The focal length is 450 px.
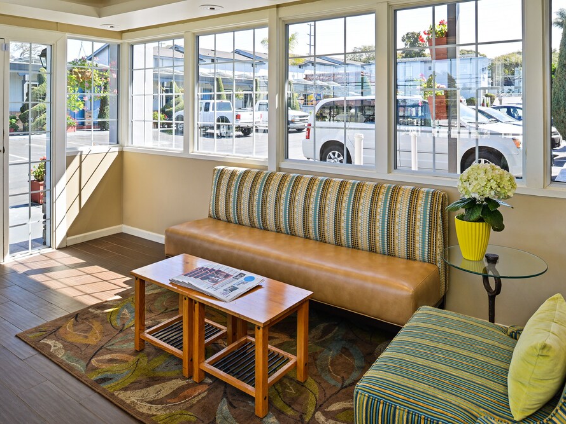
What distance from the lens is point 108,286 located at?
3722mm

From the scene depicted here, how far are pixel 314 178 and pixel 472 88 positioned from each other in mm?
1288

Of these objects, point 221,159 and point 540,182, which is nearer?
point 540,182

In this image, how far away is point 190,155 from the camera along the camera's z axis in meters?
4.62

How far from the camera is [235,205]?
12.9ft

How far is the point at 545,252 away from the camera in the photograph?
2.74 metres

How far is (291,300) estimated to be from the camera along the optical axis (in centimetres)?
232

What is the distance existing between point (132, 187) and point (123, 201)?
0.24m

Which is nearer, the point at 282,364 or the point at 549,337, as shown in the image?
the point at 549,337

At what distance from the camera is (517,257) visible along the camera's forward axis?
2483mm

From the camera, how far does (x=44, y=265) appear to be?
422 centimetres

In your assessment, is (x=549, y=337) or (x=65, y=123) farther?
(x=65, y=123)

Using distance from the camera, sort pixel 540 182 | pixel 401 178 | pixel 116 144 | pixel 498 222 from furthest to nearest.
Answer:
pixel 116 144 → pixel 401 178 → pixel 540 182 → pixel 498 222

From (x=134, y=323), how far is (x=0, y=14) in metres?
3.14

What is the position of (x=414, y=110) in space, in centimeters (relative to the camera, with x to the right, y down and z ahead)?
(95, -73, 323)

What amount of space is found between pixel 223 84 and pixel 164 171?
1.19 meters

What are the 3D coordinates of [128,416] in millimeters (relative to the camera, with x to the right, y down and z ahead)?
(-714, 948, 2124)

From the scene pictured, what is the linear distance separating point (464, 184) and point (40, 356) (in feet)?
8.39

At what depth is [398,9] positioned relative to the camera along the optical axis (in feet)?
10.7

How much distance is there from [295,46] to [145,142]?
2195 millimetres

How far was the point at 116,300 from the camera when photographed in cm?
342

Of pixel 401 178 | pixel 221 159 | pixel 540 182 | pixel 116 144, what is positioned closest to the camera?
pixel 540 182

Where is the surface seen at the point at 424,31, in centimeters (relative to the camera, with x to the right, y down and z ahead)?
(99, -126, 314)
